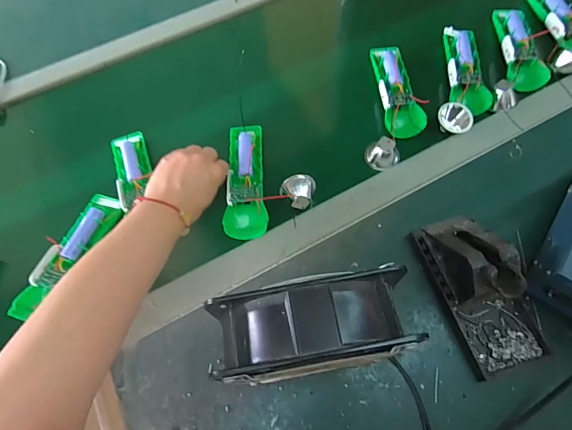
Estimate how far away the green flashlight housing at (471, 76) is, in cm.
49.1
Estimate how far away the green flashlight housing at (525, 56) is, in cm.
49.3
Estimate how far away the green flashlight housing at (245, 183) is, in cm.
44.9
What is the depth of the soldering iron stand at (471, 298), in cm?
35.4
